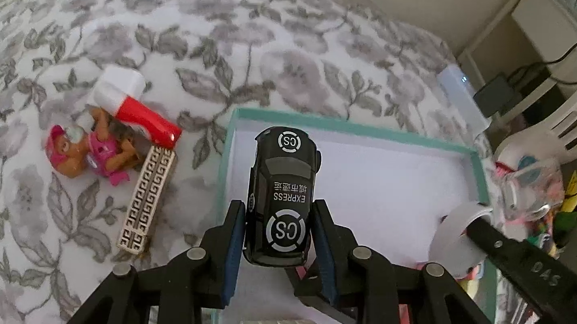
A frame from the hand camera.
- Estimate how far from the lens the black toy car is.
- 117 millimeters, roughly.
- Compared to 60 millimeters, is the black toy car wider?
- no
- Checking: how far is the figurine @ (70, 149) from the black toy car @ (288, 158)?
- Around 156 millimeters.
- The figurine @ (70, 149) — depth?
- The depth is 135 millimeters.
